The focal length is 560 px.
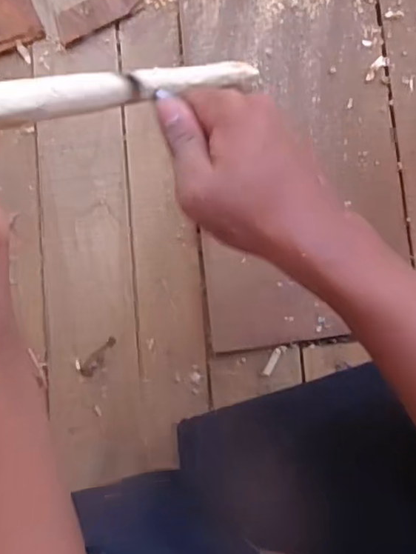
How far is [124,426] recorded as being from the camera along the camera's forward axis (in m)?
0.549

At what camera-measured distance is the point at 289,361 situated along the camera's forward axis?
1.754 ft

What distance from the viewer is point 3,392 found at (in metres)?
0.262

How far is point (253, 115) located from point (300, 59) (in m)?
0.257

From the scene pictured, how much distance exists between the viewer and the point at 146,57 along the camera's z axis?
551mm

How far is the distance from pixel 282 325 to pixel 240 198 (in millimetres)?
246

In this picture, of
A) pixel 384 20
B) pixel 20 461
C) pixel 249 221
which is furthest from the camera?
pixel 384 20

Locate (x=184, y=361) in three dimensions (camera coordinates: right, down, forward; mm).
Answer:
(-21, 78, 547)

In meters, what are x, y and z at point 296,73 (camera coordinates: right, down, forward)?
(0.086, -0.199, 0.529)

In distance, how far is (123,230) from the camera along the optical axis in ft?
1.800

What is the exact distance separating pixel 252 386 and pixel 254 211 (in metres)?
0.269

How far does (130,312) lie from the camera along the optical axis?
0.551m

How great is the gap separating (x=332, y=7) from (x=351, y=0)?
0.068 ft

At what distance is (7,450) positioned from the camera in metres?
0.262

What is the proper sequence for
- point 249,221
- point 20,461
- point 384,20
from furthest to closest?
1. point 384,20
2. point 249,221
3. point 20,461

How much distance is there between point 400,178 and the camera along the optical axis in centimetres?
52.2

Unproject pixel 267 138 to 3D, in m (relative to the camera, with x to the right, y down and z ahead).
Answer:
(0.034, -0.078, 0.311)

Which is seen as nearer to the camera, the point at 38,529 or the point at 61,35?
the point at 38,529

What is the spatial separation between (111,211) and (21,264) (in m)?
0.099

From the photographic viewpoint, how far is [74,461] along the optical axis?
21.70 inches

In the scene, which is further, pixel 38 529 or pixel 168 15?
pixel 168 15

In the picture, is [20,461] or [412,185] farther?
[412,185]

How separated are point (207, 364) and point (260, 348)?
53 mm
